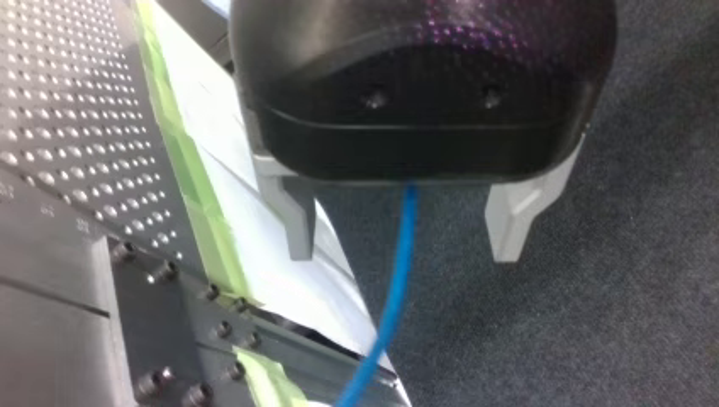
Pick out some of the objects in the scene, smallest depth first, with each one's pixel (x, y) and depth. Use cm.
metal bolt: [150, 385]; 22.0 cm
metal bolt: [121, 253]; 26.5 cm
metal bolt: [167, 272]; 29.0 cm
metal bolt: [234, 372]; 29.1 cm
metal bolt: [224, 328]; 31.0 cm
green tape: [268, 384]; 31.0 cm
metal bolt: [212, 292]; 32.7 cm
perforated metal panel: [77, 122]; 33.0 cm
metal bolt: [253, 341]; 33.3 cm
green tape: [222, 267]; 37.4 cm
white paper sheet: [321, 294]; 54.5 cm

